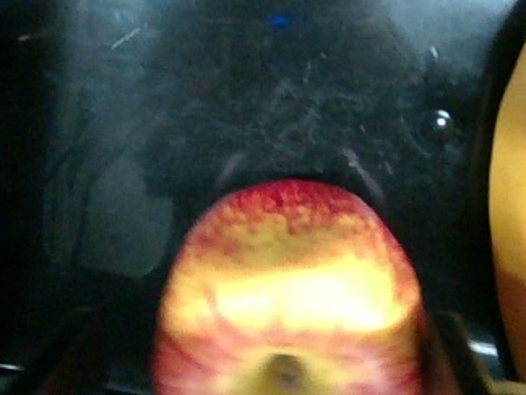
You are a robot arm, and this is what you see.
Image up/down needed from the gripper's centerline for the apple seen at (288, 348) ... Up
end effector lateral offset to the apple seen at (288, 348) ... 7 millimetres right
